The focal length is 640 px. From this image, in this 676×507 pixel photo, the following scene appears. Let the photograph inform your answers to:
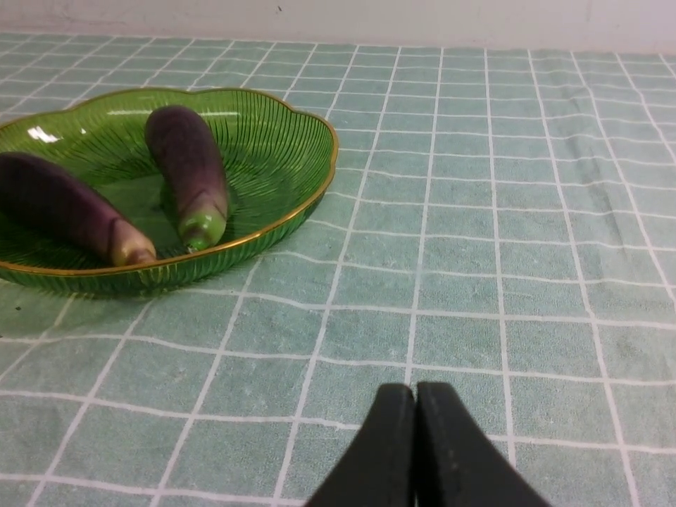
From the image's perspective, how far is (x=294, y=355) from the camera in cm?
33.2

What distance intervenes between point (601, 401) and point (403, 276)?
0.14 metres

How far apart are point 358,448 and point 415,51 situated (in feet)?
2.31

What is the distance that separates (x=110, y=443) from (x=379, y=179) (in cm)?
27.5

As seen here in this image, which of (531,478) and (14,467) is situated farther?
(14,467)

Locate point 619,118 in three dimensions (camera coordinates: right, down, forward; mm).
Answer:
(258, -124, 570)

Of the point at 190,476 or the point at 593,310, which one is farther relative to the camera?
the point at 593,310

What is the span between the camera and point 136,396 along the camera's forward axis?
315mm

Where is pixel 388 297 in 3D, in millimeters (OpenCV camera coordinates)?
(29, 26, 369)

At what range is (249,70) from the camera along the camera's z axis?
0.70 m

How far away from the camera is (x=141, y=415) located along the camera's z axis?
1.006ft

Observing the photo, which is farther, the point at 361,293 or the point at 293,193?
the point at 293,193

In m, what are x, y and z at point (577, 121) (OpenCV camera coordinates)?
(0.217, -0.120, 0.566)

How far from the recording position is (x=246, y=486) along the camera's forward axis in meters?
0.27

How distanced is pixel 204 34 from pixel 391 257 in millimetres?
519

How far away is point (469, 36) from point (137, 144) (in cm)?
42.2

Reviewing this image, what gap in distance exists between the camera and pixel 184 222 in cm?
39.2

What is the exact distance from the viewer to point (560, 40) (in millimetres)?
732

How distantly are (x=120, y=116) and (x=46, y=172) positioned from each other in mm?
115

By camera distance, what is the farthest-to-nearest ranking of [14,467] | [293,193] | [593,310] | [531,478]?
[293,193] > [593,310] > [14,467] > [531,478]

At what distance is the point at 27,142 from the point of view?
0.48 m

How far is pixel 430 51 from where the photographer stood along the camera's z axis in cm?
74.3

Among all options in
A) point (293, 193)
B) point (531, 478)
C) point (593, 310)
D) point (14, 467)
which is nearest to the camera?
point (531, 478)
